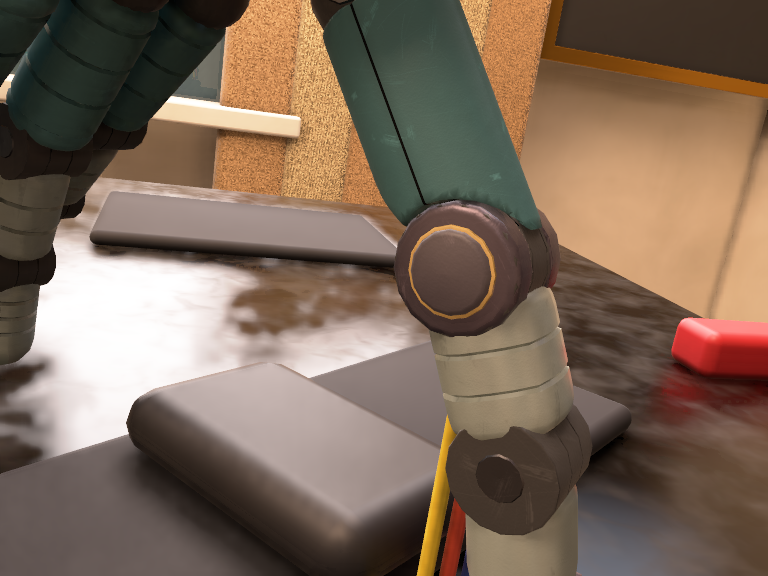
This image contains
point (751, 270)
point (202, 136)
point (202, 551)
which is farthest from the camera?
point (751, 270)

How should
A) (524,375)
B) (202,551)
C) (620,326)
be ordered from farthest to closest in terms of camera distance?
(620,326)
(202,551)
(524,375)

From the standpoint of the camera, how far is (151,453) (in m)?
0.303

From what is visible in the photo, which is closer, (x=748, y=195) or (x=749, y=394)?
(x=749, y=394)

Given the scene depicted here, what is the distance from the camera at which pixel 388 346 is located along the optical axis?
550 mm

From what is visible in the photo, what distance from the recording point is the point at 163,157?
7.251ft

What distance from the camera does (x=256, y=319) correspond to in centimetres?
56.4

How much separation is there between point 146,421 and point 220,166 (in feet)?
5.963

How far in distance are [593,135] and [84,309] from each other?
2302 mm

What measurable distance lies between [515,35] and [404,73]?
6.932 feet

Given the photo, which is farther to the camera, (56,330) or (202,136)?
(202,136)

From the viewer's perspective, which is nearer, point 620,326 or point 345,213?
point 620,326

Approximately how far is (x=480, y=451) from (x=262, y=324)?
15.15 inches

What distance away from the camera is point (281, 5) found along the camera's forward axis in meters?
1.953

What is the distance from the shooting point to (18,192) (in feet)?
0.904

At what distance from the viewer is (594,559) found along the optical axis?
0.326 metres

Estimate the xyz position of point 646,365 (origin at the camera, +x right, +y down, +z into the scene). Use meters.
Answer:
(0.214, 0.063, 0.598)

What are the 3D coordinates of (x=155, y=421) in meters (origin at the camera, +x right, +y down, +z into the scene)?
(-0.094, 0.055, 0.302)

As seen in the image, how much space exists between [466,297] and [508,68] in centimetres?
212.1

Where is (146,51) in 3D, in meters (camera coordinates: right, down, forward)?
(-0.089, -0.089, 0.277)

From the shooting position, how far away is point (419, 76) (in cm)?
17.9

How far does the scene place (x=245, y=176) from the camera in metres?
2.063

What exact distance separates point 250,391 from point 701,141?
8.883ft
